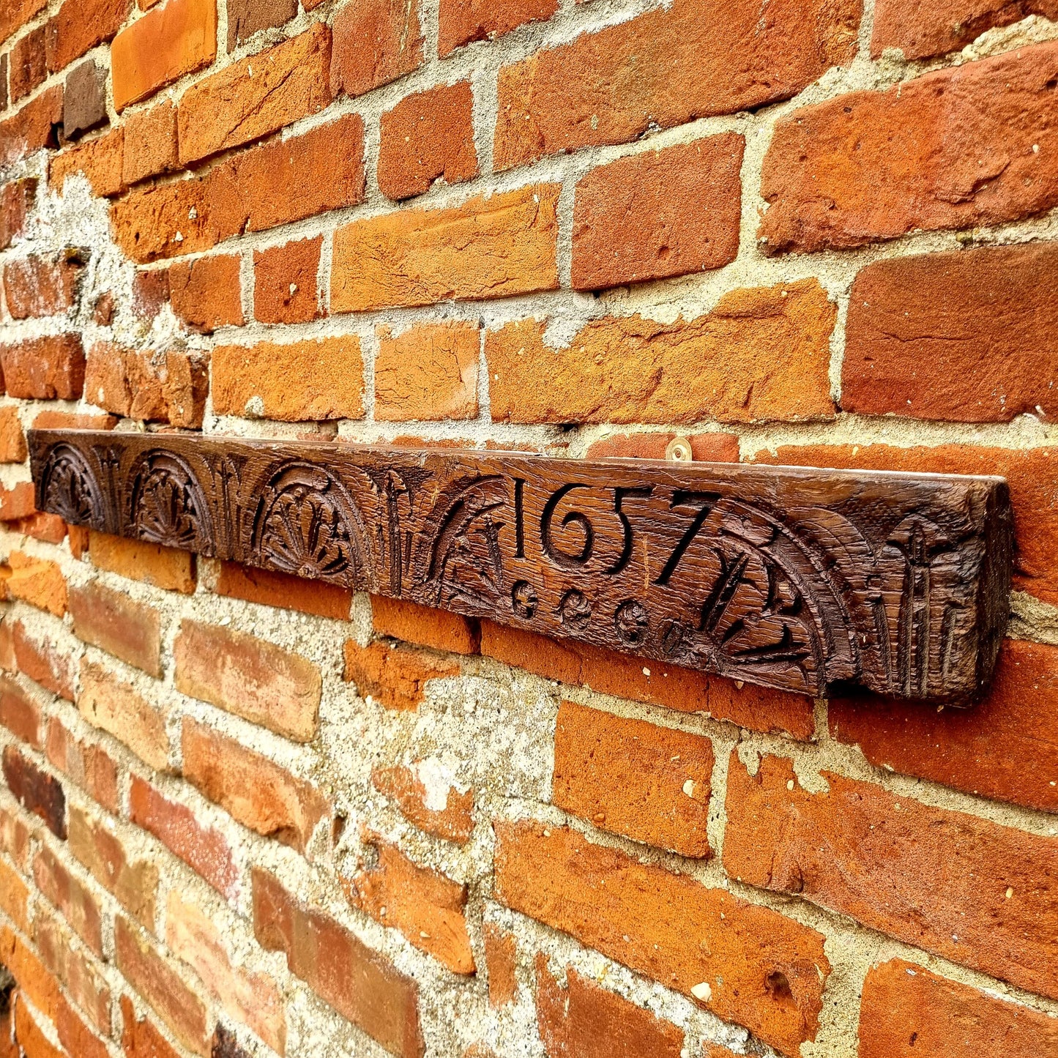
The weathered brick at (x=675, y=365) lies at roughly 68.7 cm from the camera.
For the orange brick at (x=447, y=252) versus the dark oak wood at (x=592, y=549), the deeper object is the orange brick.
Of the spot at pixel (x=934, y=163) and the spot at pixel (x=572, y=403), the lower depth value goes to the spot at pixel (x=934, y=163).
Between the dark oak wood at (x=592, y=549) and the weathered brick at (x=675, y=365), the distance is 12.3 cm.
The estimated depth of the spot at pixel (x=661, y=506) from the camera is 61.8 cm.
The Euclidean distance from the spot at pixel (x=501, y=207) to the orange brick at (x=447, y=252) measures 5.5 cm.
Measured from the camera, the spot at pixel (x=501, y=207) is 75.7 cm away.
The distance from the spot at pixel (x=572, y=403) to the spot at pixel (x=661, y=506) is 14.1 cm.
